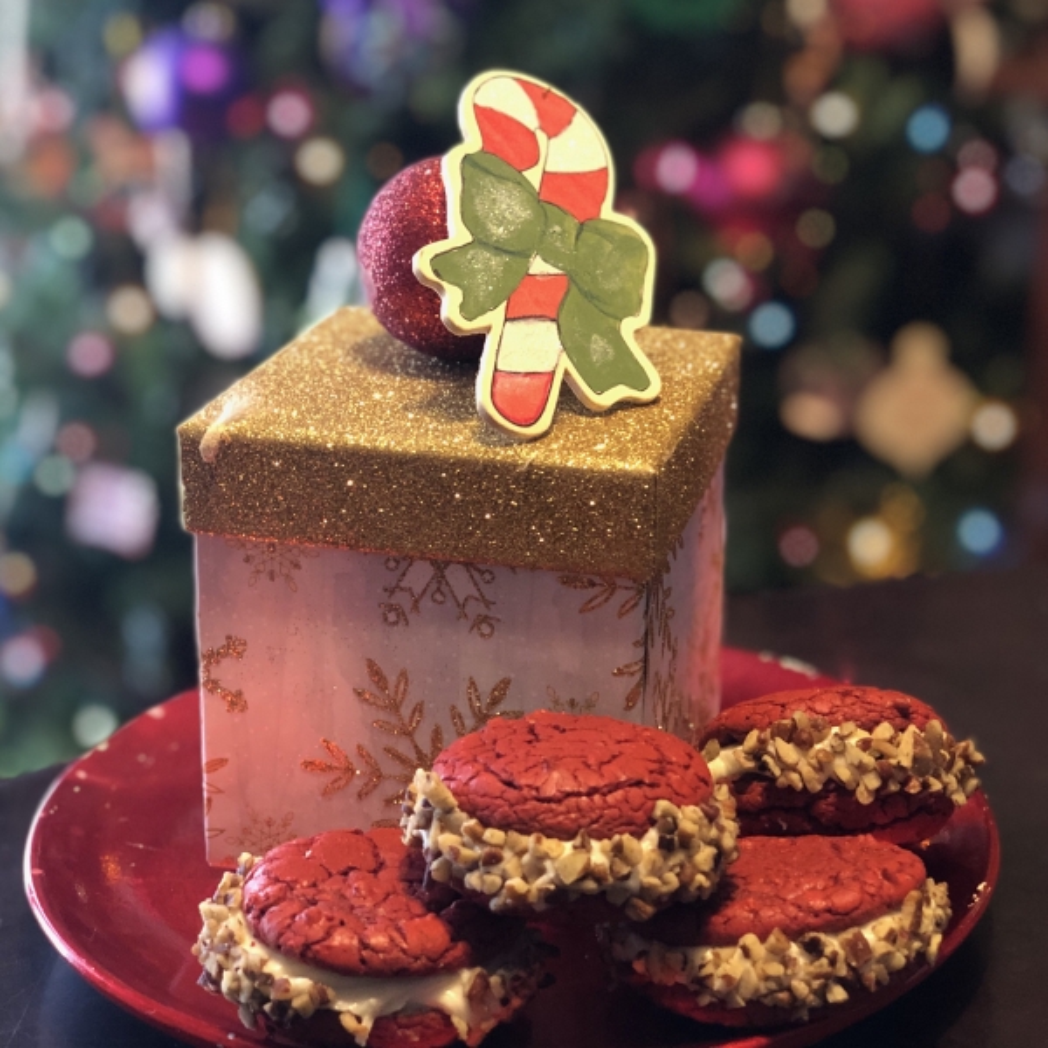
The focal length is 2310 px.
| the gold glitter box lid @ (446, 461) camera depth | 51.6 cm |
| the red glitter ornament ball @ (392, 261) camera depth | 55.5 cm |
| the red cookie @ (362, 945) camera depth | 45.8 cm |
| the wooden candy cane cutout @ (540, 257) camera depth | 54.6 cm |
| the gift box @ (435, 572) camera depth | 52.9 cm |
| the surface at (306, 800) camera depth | 55.8 cm |
